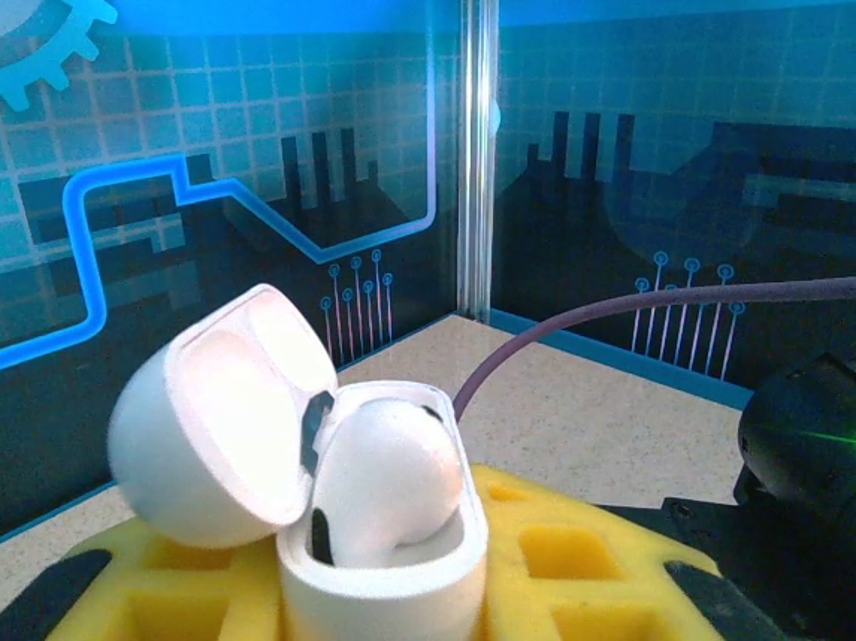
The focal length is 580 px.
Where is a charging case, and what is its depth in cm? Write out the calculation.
Position in the image: (223, 425)
Opposite edges: (161, 350), (481, 608)
Size in the image = √((481 − 161)² + (608 − 350)²) = 411 px
Actual size ≈ 3.8 cm
Depth = focal length × actual size / size in the image = 580 × 3.8 / 411 = 5.4 cm
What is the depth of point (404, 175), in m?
0.781
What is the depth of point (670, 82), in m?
0.646
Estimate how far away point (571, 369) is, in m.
0.721
